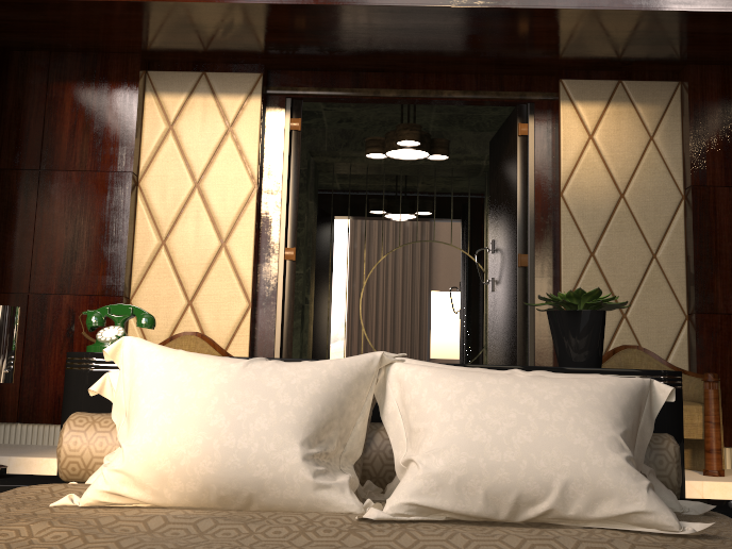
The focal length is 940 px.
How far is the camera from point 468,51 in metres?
4.51

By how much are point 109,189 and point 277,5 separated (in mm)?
1275

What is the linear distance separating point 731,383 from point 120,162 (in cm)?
308

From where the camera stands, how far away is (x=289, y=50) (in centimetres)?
455

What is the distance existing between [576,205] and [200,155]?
187cm

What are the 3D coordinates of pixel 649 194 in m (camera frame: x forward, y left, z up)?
(4.62, -1.38, 0.39)

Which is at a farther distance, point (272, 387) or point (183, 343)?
point (183, 343)

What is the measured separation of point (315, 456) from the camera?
1.60m

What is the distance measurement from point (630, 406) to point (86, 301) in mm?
3355

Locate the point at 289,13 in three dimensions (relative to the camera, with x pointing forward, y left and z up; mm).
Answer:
(4087, 334, 1148)

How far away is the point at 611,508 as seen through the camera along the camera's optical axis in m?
1.53

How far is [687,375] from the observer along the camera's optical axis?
14.1 feet

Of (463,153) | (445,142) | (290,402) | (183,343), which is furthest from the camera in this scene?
(463,153)

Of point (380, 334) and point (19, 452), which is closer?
point (19, 452)

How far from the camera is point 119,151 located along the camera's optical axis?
459 centimetres

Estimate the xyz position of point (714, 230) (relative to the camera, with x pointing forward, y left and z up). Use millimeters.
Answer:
(4495, -1651, 211)

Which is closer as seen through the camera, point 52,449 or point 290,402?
point 290,402

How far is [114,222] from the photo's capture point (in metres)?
4.55

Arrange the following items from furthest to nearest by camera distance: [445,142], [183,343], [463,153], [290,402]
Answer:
[463,153]
[445,142]
[183,343]
[290,402]

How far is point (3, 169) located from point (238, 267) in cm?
126

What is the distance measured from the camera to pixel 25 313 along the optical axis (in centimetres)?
450

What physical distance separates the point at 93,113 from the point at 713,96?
304cm

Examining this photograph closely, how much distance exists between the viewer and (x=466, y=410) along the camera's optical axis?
5.29 ft
